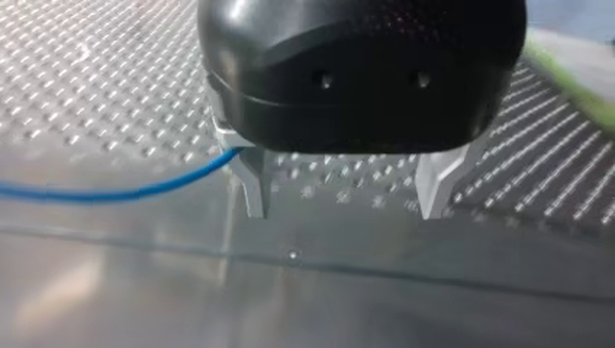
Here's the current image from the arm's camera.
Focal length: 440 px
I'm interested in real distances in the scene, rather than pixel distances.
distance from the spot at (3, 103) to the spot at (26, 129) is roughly 38 mm
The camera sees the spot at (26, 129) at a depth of 237 mm.
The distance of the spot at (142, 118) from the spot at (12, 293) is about 141 mm.
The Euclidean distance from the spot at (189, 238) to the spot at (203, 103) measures 136 mm.
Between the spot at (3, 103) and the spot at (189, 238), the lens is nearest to the spot at (189, 238).
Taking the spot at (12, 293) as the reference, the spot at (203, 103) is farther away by 148 mm.
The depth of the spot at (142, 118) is 270 mm.
